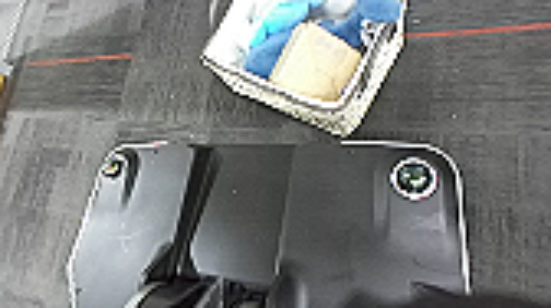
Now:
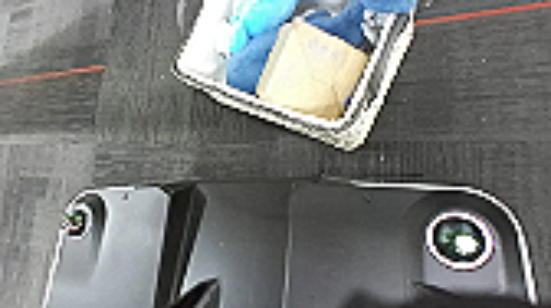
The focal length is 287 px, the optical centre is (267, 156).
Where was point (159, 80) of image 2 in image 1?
[182, 69]
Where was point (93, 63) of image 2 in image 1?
[122, 52]
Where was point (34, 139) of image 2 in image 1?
[60, 115]
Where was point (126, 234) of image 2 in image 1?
[155, 179]
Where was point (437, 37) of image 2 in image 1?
[423, 49]
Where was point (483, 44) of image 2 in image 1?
[458, 56]
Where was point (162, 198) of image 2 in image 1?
[188, 152]
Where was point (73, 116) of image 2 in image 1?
[99, 96]
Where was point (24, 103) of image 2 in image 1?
[53, 82]
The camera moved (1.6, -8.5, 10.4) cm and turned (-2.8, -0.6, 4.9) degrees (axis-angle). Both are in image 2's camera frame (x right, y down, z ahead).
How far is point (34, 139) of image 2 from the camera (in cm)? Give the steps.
Match in image 1: (60, 115)
Lens distortion: small
Corrected for the turn = (60, 115) rotated by (2.8, 0.6, -4.9) degrees = (60, 119)
Shift in x = 60 − 34 = 26 px
Pixels from centre = 60 − 267 = -207 px
Depth = (focal length × move right − pixels from centre × move ahead) / shift = (287 × 1.6 − (-207) × 10.4) / 26 = (459.2 − (-2152.8)) / 26 = 2612 / 26 = 100.5 cm
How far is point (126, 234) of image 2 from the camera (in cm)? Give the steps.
Match in image 1: (155, 179)
Lens distortion: small
Corrected for the turn = (155, 179) rotated by (2.8, 0.6, -4.9) degrees = (161, 174)
Shift in y = 174 − 234 = -60 px
Pixels from centre = 174 − 156 = 18 px
Depth = (focal length × move down − pixels from centre × move ahead) / shift = (287 × (-8.5) − 18 × 10.4) / (-60) = (-2439.5 − 187.2) / (-60) = -2626.7 / (-60) = 43.8 cm
